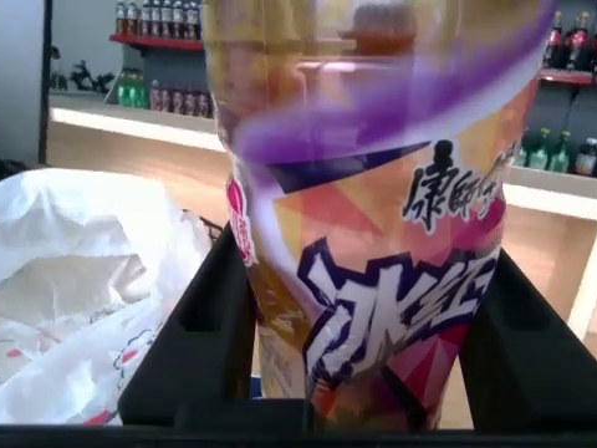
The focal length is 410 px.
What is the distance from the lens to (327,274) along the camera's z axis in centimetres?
7.0

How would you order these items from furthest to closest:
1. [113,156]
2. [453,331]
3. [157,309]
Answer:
1. [113,156]
2. [157,309]
3. [453,331]

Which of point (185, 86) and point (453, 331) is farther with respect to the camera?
point (185, 86)

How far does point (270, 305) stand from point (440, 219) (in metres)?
0.037

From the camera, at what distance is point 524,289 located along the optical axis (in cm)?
8.5

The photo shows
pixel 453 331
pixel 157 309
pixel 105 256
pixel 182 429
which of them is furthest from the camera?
pixel 105 256

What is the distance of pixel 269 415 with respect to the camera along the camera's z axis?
60 mm

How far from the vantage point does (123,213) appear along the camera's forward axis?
0.423 m

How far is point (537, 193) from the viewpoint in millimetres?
348

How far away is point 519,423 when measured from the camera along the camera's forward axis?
0.065 metres

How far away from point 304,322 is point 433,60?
0.050 metres

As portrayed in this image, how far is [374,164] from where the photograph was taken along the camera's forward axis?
0.060 m

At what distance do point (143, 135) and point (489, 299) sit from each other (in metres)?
0.520

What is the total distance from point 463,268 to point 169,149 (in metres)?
0.623

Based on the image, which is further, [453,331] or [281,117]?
[453,331]

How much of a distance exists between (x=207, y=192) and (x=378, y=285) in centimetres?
59.2

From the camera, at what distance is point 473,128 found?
0.060 m

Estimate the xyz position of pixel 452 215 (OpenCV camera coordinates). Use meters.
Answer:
(0.025, -0.001, 0.065)

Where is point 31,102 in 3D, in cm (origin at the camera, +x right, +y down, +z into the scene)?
(-36.6, -16.7, 57.6)

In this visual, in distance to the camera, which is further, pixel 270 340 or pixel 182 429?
pixel 270 340

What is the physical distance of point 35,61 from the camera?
57.2cm

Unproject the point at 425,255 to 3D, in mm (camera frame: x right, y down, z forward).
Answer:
(22, 5, 68)
